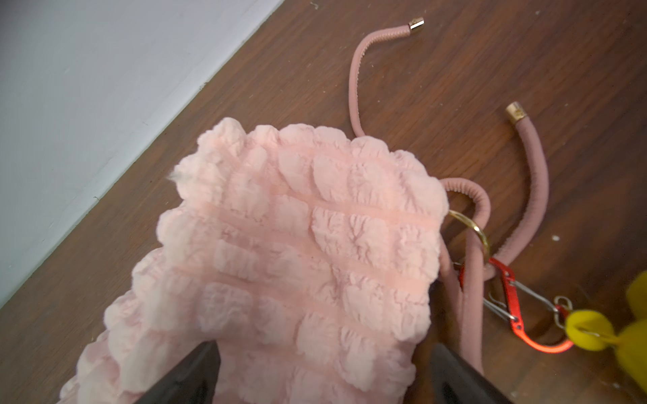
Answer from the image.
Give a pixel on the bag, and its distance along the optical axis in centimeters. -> column 297, row 227, 10.9 centimeters
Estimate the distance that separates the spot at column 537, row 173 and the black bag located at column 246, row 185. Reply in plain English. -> I can't spot any black bag.
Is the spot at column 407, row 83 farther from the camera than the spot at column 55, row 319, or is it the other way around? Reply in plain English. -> The farther one is the spot at column 55, row 319.
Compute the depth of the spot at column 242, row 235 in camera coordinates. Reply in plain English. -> Somewhere near 10.5 centimeters.
